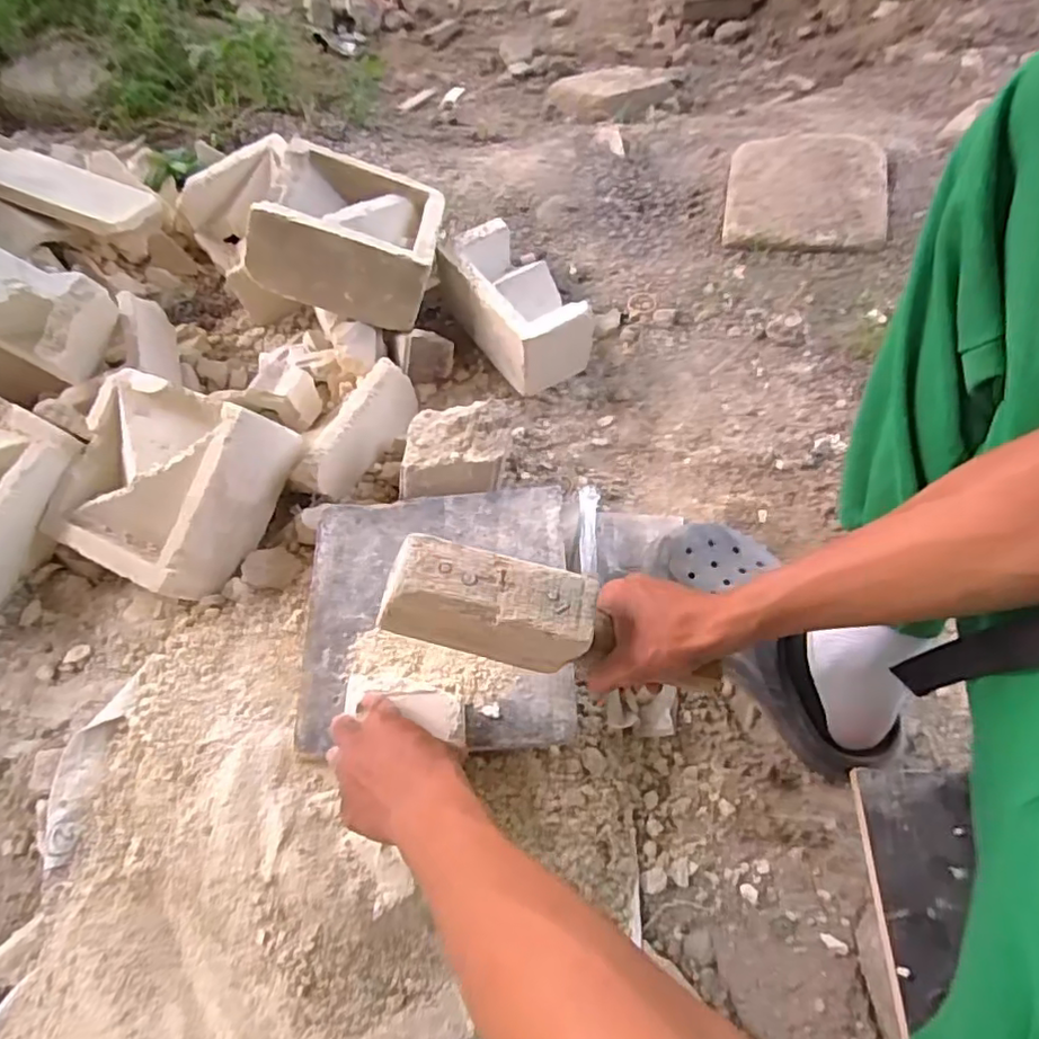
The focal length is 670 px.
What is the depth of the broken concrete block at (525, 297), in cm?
83.3
